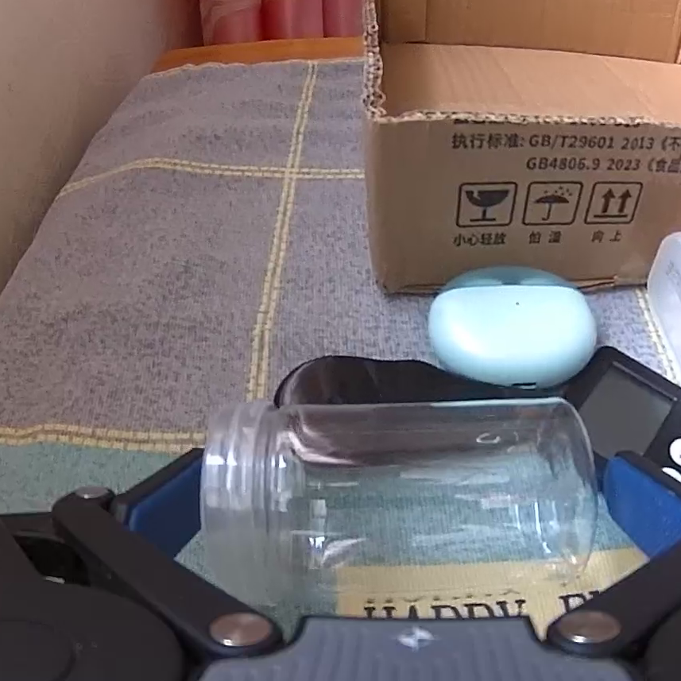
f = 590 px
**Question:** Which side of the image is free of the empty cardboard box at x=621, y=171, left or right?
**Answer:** left

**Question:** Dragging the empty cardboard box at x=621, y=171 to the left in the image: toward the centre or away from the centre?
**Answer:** toward the centre

